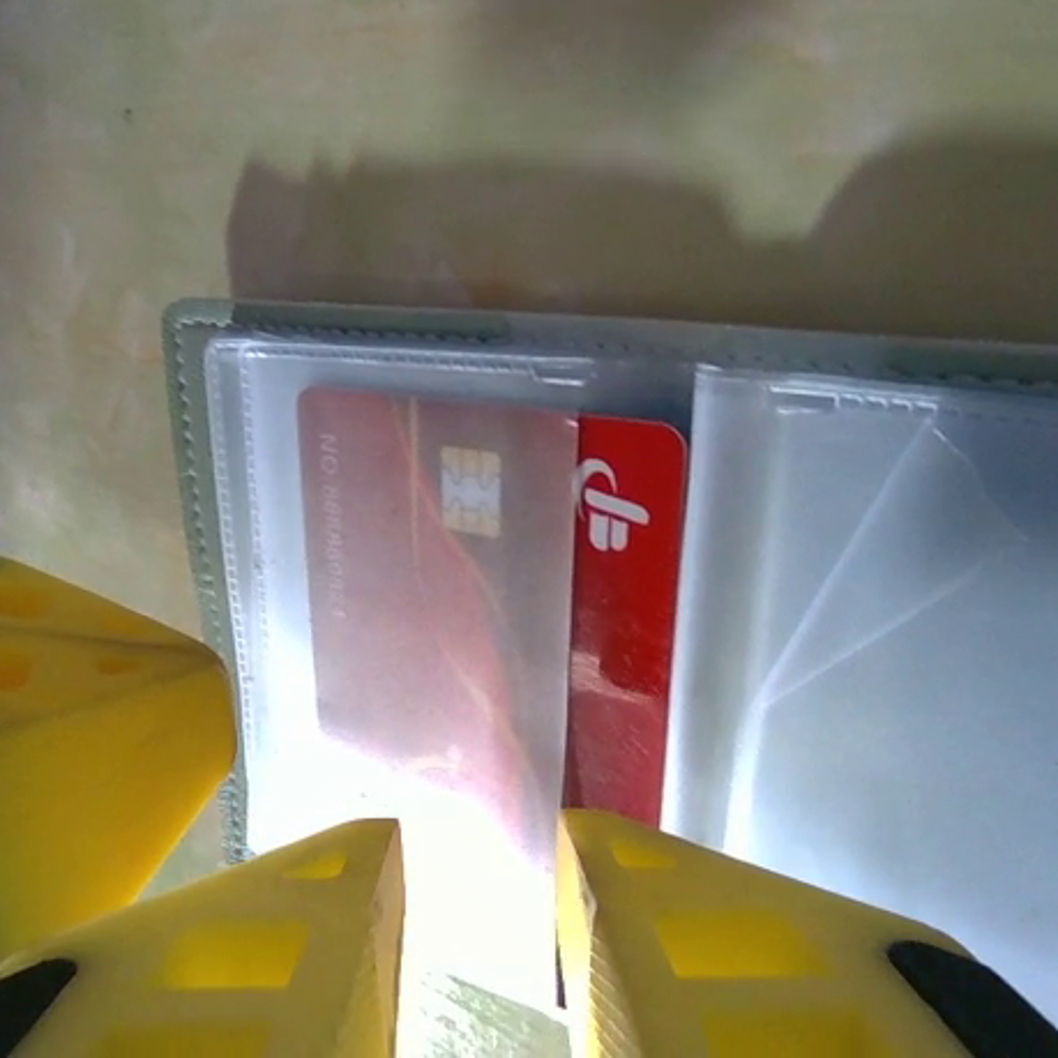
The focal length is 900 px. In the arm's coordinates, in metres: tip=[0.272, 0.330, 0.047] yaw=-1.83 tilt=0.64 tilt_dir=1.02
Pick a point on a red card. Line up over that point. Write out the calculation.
Red card: pixel (632, 459)
Where the gripper would land: (586, 758)
Error right in the picture ~ 0.005 m
Error up in the picture ~ 0.039 m
Picture right, in the arm's axes = (cos(yaw), sin(yaw)) = (cos(-1.83), sin(-1.83)) = (-0.256, -0.967)
Picture up, in the arm's axes = (-sin(yaw), cos(yaw)) = (0.967, -0.256)
Move = error right * picture right + error up * picture up = 0.005 * (-0.256, -0.967) + 0.039 * (0.967, -0.256) = (0.036, -0.015) m
Target = tip + move = (0.272, 0.330) + (0.036, -0.015) = (0.308, 0.315) m
Distance to move = sqrt(0.036**2 + (-0.015)**2) = 0.039 m
Lined up before the move (within 0.02 m)? 0.039 >= 0.02, so no
